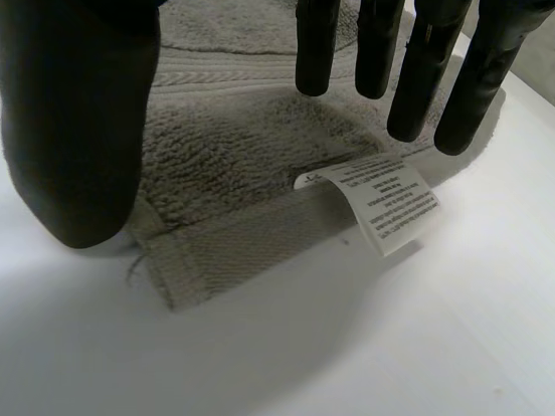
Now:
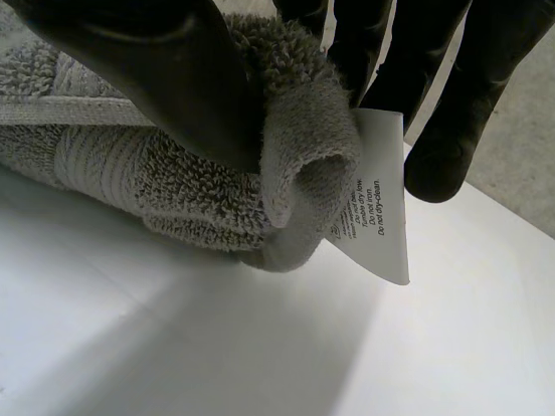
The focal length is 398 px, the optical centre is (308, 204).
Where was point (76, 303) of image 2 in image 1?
[453, 360]
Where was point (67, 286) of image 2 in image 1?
[438, 333]
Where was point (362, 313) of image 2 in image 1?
out of view
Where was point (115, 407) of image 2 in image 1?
out of view
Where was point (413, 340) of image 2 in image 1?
out of view
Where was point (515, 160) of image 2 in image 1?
out of view
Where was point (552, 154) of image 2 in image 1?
out of view
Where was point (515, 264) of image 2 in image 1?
out of view
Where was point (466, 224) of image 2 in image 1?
out of view
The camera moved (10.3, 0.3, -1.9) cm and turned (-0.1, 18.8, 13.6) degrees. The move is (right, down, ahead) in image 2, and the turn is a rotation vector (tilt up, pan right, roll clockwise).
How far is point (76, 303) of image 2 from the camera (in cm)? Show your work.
Same point in image 1: (453, 360)
Lens distortion: small
Corrected for the turn = (453, 360) rotated by (0.1, -18.8, -13.6) degrees = (347, 327)
Parallax in x = 347 - 76 = 271 px
Pixels from centre = 347 - 308 = 39 px
Depth = (focal length * move right - pixels from centre * move ahead) / parallax = (398 * 10.3 - 39 * (-1.9)) / 271 = (4099.4 - (-74.1)) / 271 = 4173.5 / 271 = 15.4 cm
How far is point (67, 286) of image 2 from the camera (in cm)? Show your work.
Same point in image 1: (438, 333)
Lens distortion: small
Corrected for the turn = (438, 333) rotated by (0.1, -18.8, -13.6) degrees = (329, 307)
Parallax in x = 329 - 67 = 262 px
Pixels from centre = 329 - 308 = 21 px
Depth = (focal length * move right - pixels from centre * move ahead) / parallax = (398 * 10.3 - 21 * (-1.9)) / 262 = (4099.4 - (-39.9)) / 262 = 4139.3 / 262 = 15.8 cm
